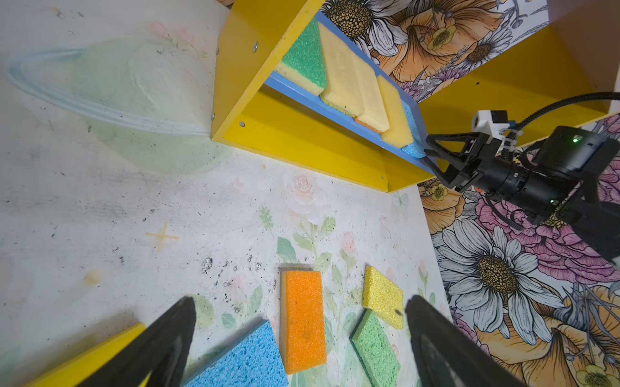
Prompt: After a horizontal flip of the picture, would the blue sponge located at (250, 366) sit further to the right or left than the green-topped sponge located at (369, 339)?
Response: Right.

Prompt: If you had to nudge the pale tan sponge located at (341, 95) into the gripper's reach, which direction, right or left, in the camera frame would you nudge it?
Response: Left.

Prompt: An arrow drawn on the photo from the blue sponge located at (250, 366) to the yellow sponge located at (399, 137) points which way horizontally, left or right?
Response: Right.

